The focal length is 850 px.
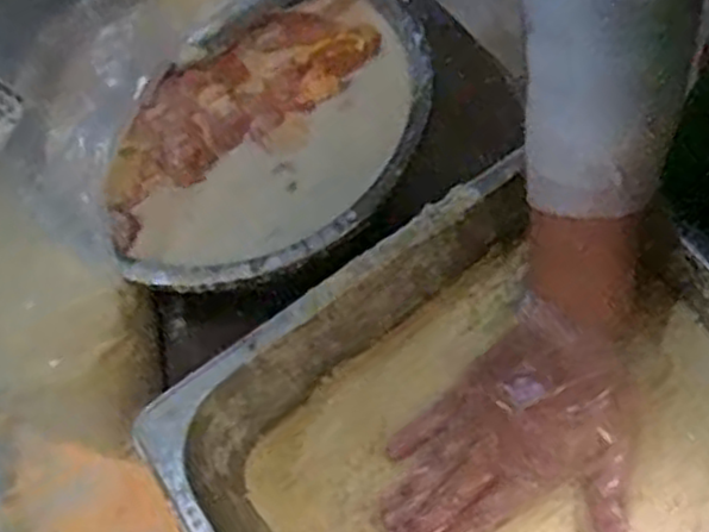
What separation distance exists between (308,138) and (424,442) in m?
0.215

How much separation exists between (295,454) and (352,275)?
0.135m

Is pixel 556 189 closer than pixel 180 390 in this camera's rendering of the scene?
Yes

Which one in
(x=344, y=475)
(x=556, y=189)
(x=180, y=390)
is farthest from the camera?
(x=344, y=475)

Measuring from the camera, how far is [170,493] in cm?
48.9

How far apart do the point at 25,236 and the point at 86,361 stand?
91 mm

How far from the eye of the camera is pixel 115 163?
0.587 metres

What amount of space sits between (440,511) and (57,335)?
0.261m

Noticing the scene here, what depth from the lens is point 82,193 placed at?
0.576m

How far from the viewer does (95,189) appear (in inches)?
22.77

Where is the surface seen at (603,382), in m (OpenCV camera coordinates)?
(0.148, 0.069, 0.496)

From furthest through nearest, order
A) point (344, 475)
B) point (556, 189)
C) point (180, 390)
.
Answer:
1. point (344, 475)
2. point (180, 390)
3. point (556, 189)

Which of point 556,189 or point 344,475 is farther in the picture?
point 344,475

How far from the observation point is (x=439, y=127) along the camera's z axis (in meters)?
0.544

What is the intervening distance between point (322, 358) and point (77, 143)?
0.710ft

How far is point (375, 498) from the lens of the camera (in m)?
0.555

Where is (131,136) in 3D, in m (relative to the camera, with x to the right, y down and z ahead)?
(-0.149, -0.089, 0.594)

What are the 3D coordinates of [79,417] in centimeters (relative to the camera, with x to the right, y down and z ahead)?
(-17.1, 9.4, 56.5)

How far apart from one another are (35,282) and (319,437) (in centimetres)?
20.8

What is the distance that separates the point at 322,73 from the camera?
0.597 meters

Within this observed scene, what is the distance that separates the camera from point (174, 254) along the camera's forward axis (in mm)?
548

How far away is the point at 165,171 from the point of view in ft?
1.919

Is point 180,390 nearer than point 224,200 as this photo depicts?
Yes
